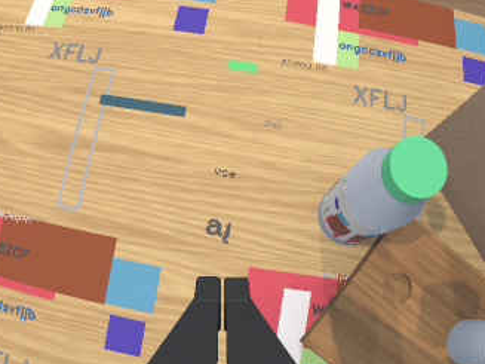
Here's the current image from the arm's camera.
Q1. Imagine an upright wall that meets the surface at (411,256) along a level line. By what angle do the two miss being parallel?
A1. About 90 degrees

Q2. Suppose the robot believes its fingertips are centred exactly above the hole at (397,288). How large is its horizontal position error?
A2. About 12 centimetres

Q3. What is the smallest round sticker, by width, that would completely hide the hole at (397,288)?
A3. About 2 centimetres

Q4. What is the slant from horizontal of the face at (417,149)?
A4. About 0 degrees

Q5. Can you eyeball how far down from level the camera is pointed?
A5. About 76 degrees

